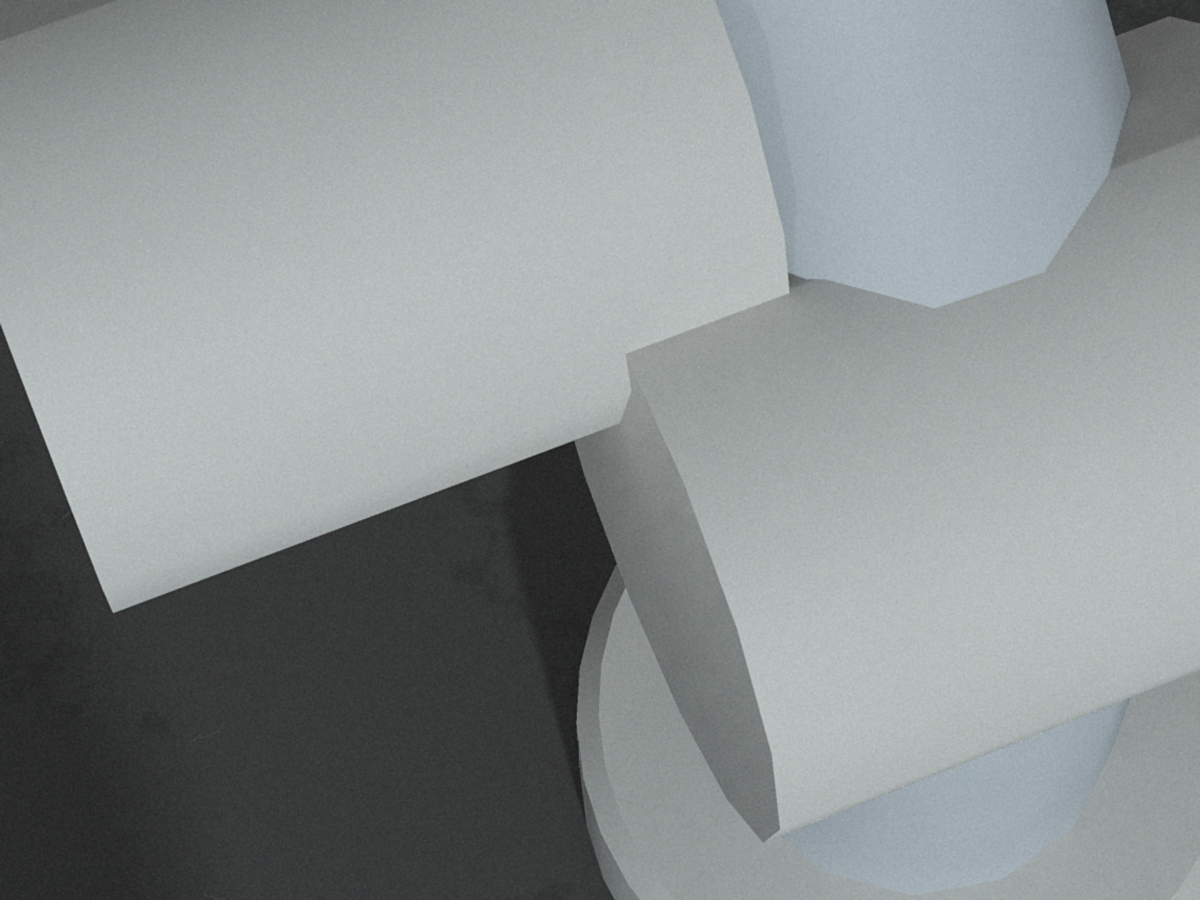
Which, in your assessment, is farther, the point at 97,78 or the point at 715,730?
the point at 715,730

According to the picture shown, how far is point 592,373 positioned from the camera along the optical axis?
1.501ft

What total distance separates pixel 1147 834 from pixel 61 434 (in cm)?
24.3

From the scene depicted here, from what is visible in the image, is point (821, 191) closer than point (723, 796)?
Yes

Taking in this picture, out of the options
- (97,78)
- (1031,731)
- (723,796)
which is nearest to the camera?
(97,78)

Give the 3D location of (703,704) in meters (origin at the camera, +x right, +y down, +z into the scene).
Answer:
(0.015, 0.037, 0.504)

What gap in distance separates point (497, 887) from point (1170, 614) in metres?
0.20

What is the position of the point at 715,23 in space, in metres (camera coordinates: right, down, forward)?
(0.015, -0.055, 0.440)

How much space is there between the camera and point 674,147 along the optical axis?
1.445 feet

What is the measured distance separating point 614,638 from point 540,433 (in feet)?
0.50

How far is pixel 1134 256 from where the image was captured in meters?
0.46

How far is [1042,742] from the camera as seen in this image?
530 mm

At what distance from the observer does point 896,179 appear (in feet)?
1.49

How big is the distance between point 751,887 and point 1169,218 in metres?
0.18

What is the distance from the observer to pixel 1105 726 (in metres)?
0.55

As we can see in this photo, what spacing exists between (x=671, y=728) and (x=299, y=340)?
18.9cm

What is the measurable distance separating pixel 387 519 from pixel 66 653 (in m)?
0.07

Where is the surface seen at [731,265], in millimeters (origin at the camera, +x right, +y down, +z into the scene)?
(17, -24, 451)

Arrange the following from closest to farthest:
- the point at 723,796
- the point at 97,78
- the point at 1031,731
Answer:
the point at 97,78, the point at 1031,731, the point at 723,796

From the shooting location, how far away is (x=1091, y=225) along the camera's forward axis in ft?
1.52

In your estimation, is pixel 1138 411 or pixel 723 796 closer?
pixel 1138 411

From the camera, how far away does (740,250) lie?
44.9cm

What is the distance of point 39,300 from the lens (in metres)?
0.43
